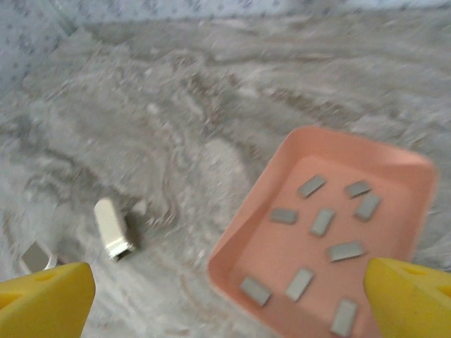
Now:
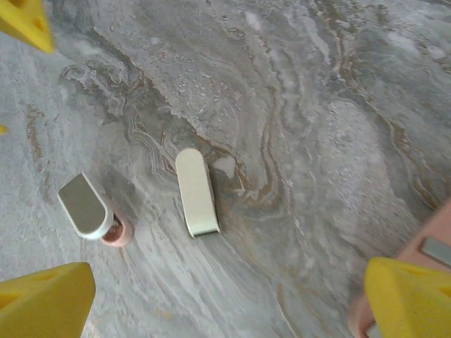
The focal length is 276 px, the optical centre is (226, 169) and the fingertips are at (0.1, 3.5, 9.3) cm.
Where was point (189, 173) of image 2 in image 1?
[103, 214]
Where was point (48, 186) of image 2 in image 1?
[18, 262]
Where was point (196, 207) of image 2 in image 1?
[110, 236]
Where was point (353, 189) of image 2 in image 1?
[225, 194]
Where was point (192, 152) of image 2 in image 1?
[106, 199]
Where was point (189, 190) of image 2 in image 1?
[104, 226]
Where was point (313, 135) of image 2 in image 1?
[196, 168]
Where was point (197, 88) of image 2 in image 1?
[118, 163]
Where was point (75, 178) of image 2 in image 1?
[32, 245]
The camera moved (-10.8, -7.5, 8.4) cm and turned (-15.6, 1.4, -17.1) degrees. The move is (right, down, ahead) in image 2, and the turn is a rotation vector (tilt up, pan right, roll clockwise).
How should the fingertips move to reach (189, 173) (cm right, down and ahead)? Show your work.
Same point in image 1: (103, 214)
Lens distortion: small
Corrected for the turn = (103, 214) rotated by (15.6, -1.4, 17.1) degrees = (97, 99)
Shift in x = 97 - 189 = -92 px
Pixels from centre = 97 - 226 = -129 px
Depth = (focal length × move right - pixels from centre × move ahead) / shift = (276 × (-10.8) - (-129) × 8.4) / (-92) = (-2980.8 - (-1083.6)) / (-92) = -1897.2 / (-92) = 20.6 cm
Right of the camera = (x - centre x) × depth / focal length = (189 - 226) × 20.6 / 276 = -2.8 cm
Down from the camera = (y - centre y) × depth / focal length = (173 - 169) × 20.6 / 276 = 0.3 cm
Offset = (right, down, depth) - fingertips = (-2.8, 0.3, 20.6) - (0.1, 3.5, 9.3) = (-2.9, -3.2, 11.3) cm
Between the fingers? no
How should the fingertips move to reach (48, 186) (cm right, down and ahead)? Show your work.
Same point in image 1: (18, 262)
Lens distortion: small
Corrected for the turn = (18, 262) rotated by (15.6, -1.4, 17.1) degrees = (5, 121)
Shift in y = 121 - 186 = -65 px
Pixels from centre = 121 - 169 = -48 px
Depth = (focal length × move down - pixels from centre × move ahead) / shift = (276 × (-7.5) - (-48) × 8.4) / (-65) = (-2070 - (-403.2)) / (-65) = -1666.8 / (-65) = 25.6 cm
Right of the camera = (x - centre x) × depth / focal length = (48 - 226) × 25.6 / 276 = -16.5 cm
Down from the camera = (y - centre y) × depth / focal length = (186 - 169) × 25.6 / 276 = 1.6 cm
Offset = (right, down, depth) - fingertips = (-16.5, 1.6, 25.6) - (0.1, 3.5, 9.3) = (-16.6, -1.9, 16.3) cm
Between the fingers? no
